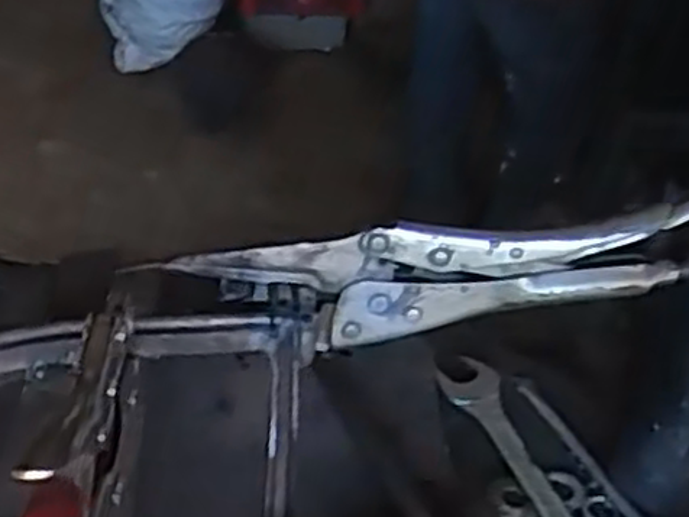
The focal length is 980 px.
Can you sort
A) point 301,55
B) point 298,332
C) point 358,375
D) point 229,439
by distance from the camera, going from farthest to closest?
point 301,55
point 358,375
point 229,439
point 298,332

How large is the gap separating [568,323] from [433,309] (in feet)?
1.000

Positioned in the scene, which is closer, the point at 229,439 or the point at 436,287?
the point at 436,287

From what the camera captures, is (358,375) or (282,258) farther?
(358,375)

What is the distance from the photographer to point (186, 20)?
7.822ft

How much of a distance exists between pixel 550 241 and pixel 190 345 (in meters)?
0.143

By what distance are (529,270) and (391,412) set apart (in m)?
0.159

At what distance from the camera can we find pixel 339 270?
1.261 feet

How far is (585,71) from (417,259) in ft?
5.964

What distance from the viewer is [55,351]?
1.199ft

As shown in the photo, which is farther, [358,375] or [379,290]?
[358,375]

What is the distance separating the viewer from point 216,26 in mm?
2403

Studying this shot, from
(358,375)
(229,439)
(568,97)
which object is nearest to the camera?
(229,439)

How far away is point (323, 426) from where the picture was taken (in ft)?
1.647

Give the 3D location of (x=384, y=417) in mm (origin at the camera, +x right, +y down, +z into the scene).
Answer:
(21, 83, 515)

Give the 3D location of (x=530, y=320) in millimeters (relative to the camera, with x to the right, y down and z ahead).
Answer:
(128, 43, 681)

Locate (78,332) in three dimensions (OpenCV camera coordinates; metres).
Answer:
(-0.099, 0.027, 0.363)

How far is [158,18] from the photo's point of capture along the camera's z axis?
7.848ft

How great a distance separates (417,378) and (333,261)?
17.6 centimetres

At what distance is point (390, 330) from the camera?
0.397 m

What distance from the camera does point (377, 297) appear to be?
0.389m

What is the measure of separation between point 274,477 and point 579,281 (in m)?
0.148

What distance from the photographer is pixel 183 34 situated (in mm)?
2411
